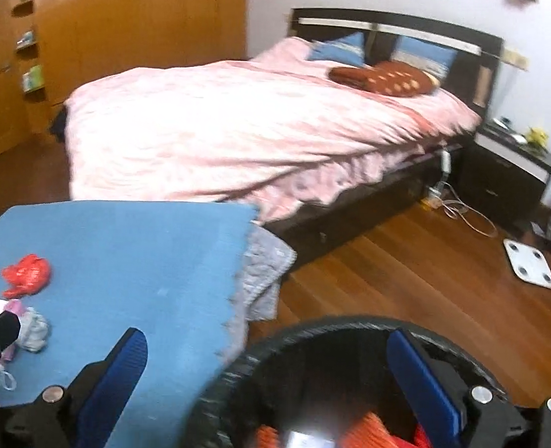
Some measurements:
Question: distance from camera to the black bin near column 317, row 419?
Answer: Roughly 309 millimetres.

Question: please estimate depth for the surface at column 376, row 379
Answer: Roughly 302 millimetres.

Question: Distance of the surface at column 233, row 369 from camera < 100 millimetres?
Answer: Nope.

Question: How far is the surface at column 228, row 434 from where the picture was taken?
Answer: Roughly 202 millimetres.

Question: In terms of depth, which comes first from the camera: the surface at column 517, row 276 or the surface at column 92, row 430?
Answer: The surface at column 92, row 430.

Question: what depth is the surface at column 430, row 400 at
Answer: Roughly 70 millimetres.

